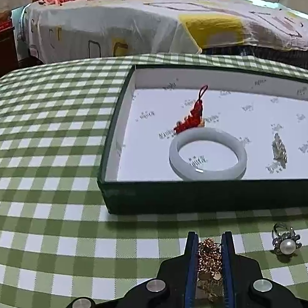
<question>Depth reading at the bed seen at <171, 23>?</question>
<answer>19.0 in.</answer>
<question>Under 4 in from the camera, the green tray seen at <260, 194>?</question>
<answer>No.</answer>
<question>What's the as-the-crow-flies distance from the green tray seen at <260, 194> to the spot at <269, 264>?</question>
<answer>2.0 in.</answer>
